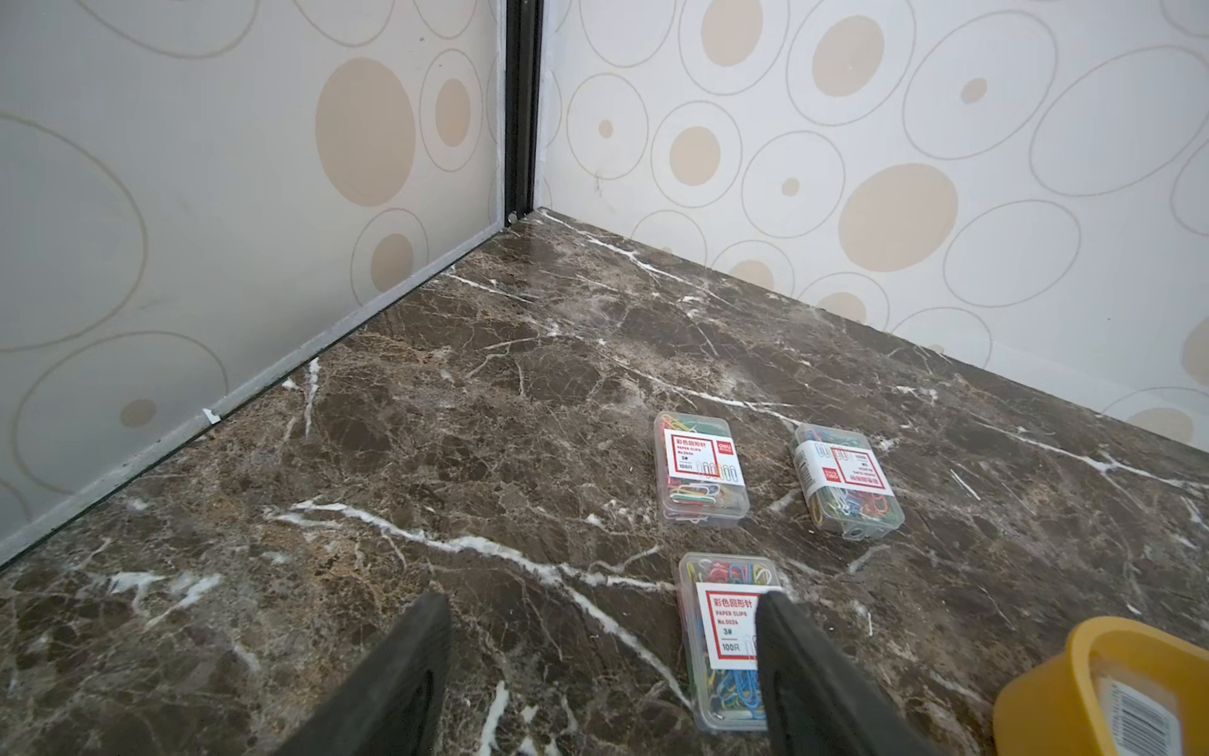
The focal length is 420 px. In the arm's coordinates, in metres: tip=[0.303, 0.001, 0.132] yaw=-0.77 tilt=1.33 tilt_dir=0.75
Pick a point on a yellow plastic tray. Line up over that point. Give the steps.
Yellow plastic tray: at (1047, 707)
Spot straight below the gripper: (541, 746)
Offset right in the picture ~ 0.207 m
Offset up in the picture ~ 0.009 m
Picture right, in the arm's axes = (cos(yaw), sin(yaw)) = (cos(-0.77), sin(-0.77)) = (0.718, -0.696)
Picture up, in the arm's axes = (-sin(yaw), cos(yaw)) = (0.696, 0.718)
Move = offset right * picture right + offset up * picture up = 0.207 * (0.718, -0.696) + 0.009 * (0.696, 0.718) = (0.155, -0.138) m
New position = tip + move = (0.303, 0.001) + (0.155, -0.138) = (0.458, -0.137) m
Distance to move = sqrt(0.155**2 + (-0.138)**2) = 0.208 m
Lined up already (within 0.02 m)? 0.208 >= 0.02, so no
